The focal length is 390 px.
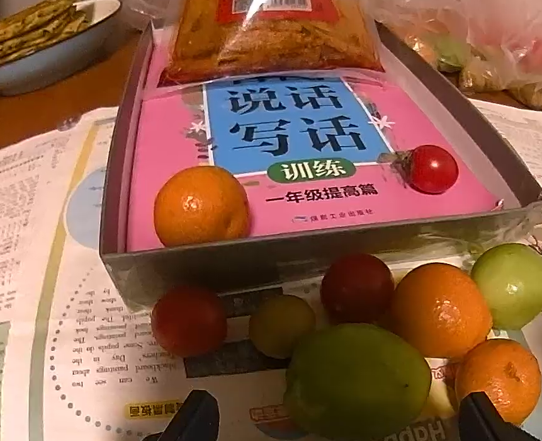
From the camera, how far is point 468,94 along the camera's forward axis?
1.117 feet

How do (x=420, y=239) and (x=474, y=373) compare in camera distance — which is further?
(x=420, y=239)

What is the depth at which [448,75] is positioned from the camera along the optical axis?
36.4cm

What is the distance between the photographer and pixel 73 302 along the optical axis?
171mm

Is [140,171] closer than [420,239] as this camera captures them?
No

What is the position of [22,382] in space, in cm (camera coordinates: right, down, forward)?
(-11.9, 6.5, 14.2)

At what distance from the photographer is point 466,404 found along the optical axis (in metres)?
0.09

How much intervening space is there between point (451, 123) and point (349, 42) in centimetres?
10.7

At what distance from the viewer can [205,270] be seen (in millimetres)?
157

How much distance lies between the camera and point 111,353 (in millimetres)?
154

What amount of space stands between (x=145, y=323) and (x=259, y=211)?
0.08 meters

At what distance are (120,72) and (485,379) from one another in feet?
1.24

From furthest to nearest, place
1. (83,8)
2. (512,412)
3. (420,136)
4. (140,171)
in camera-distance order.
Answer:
(83,8), (420,136), (140,171), (512,412)

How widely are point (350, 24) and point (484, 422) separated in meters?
0.31

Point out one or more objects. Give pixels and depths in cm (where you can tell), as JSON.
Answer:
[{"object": "grey box", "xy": [325, 248], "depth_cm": 16.1}, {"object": "large green fruit", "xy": [355, 379], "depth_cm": 11.4}, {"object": "pink book", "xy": [350, 189], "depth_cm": 21.3}, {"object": "newspaper", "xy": [4, 336]}, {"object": "red cherry tomato", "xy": [431, 169], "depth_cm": 19.9}, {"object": "snack bag", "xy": [268, 7], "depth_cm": 27.0}]

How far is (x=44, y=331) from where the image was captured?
160 millimetres

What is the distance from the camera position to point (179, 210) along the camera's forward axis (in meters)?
0.15

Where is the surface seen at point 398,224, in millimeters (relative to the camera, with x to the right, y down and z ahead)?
(53, 1, 156)
